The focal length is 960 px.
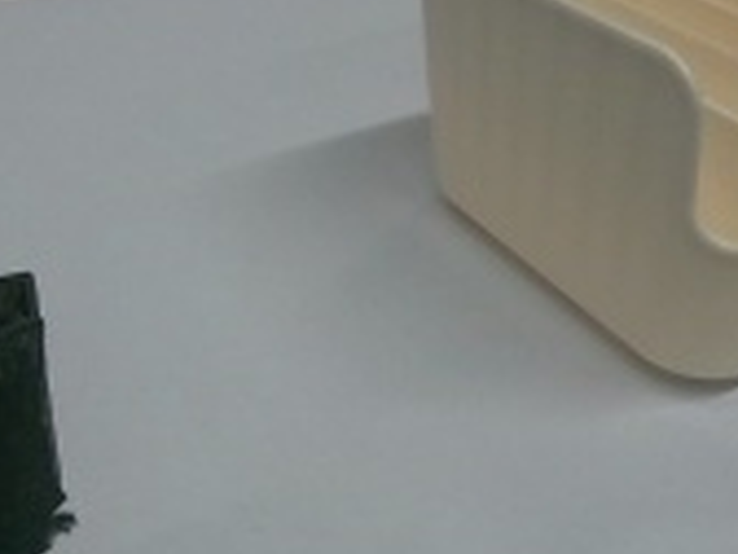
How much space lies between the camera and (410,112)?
0.37 metres

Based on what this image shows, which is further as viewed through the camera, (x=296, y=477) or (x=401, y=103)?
(x=401, y=103)

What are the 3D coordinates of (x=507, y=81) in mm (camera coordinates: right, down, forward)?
(37, -51, 250)

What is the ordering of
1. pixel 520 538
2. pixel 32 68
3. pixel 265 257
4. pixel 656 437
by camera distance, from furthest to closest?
1. pixel 32 68
2. pixel 265 257
3. pixel 656 437
4. pixel 520 538

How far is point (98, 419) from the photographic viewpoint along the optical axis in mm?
244

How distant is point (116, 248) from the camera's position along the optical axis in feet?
1.00

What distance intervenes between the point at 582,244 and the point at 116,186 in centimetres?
16.6

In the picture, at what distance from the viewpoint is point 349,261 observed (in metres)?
0.30

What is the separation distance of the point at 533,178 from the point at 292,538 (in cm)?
11.5

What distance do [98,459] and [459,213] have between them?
14.2 centimetres

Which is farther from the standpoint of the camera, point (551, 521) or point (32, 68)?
point (32, 68)

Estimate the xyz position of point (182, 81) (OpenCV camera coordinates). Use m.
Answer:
(-0.076, -0.081, 0.399)

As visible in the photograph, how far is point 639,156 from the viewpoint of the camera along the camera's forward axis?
0.706 feet

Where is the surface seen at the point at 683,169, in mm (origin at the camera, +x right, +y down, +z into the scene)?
(69, -23, 204)

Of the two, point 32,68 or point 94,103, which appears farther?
point 32,68

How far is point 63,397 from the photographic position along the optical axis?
25.1cm

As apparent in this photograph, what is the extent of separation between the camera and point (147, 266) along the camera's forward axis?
0.30 meters

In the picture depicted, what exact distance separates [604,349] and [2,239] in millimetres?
189

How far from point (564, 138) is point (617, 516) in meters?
0.09

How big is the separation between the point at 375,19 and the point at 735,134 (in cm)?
25.0

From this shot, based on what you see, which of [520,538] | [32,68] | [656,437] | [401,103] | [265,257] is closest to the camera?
[520,538]

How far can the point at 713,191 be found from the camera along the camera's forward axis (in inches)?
9.55

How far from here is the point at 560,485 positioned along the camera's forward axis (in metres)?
0.22
